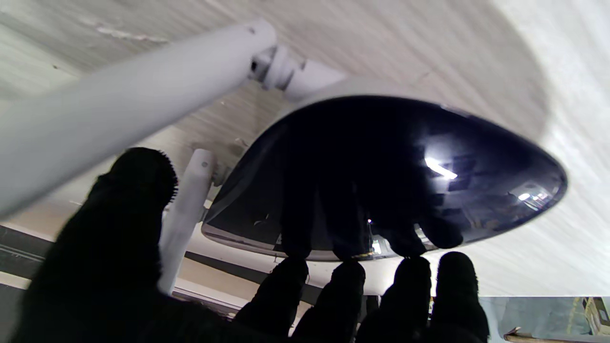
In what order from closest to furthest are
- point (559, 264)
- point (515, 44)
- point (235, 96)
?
point (515, 44) → point (235, 96) → point (559, 264)

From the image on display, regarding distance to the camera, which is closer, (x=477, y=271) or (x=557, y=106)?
(x=557, y=106)

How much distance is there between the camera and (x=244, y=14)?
7.3 centimetres

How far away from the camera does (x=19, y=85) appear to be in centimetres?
11.4

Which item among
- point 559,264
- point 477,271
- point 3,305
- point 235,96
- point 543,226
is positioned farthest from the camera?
point 3,305

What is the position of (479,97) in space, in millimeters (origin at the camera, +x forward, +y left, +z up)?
(85, -57, 25)

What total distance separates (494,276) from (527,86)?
0.254 meters

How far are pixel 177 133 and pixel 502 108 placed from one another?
0.136 m

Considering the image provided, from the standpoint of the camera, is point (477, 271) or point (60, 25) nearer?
point (60, 25)

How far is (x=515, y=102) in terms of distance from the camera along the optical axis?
0.084 metres

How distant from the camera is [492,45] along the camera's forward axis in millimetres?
70

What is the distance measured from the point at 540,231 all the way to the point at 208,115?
8.07 inches

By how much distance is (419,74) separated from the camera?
0.081m

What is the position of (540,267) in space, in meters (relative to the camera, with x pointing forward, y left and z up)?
(0.216, -0.199, -0.079)

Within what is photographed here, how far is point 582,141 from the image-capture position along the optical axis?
93mm

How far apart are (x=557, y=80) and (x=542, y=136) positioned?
0.089 ft

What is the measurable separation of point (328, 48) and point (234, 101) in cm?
4.4

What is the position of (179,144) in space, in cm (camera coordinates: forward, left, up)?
(13.6, 6.5, 1.6)

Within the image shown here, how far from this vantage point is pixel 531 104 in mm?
83

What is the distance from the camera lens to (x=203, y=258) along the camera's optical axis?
440 mm

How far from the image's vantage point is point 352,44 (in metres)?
0.076

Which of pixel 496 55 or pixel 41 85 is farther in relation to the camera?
pixel 41 85
